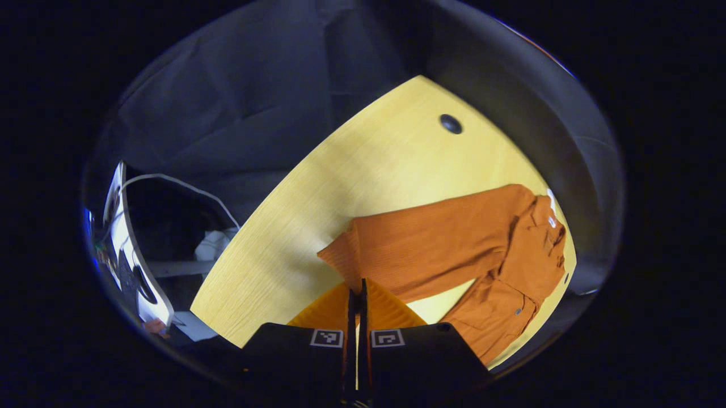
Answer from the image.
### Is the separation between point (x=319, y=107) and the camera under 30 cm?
no

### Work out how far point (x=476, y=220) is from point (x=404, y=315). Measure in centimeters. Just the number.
22.3

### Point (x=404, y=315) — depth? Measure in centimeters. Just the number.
8.5

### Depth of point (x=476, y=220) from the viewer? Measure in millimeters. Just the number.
241

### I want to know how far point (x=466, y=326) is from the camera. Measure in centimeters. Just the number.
20.0

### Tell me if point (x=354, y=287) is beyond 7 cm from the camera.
yes

